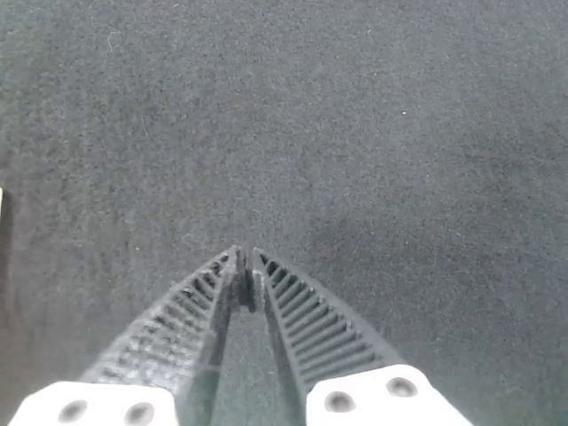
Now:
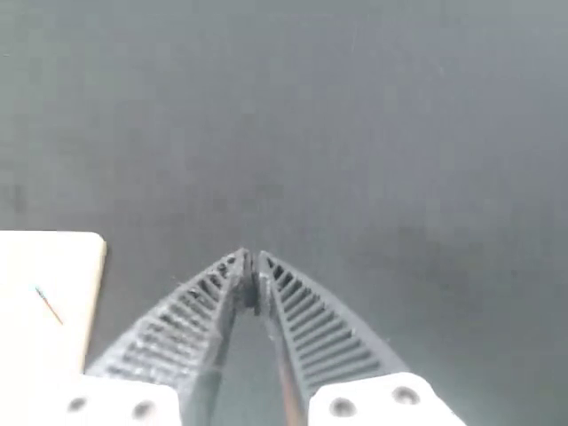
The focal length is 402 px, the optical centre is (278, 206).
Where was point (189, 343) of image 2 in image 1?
moved
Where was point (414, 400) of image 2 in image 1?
on the gripper
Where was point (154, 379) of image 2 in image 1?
on the gripper
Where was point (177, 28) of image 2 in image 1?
out of view
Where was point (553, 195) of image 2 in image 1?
out of view
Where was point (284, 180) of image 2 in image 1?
[282, 72]
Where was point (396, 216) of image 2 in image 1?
[463, 122]
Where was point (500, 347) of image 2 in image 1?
out of view
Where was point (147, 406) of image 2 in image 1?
on the gripper
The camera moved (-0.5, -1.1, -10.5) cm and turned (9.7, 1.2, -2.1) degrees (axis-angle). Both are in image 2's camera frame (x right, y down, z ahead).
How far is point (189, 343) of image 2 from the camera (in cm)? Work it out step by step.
In image 1: it moved, so can't triangulate
Estimated depth ≈ 9.1 cm
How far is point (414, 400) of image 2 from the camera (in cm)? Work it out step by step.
In image 1: it moves with the camera, so can't triangulate
Estimated depth ≈ 7.6 cm
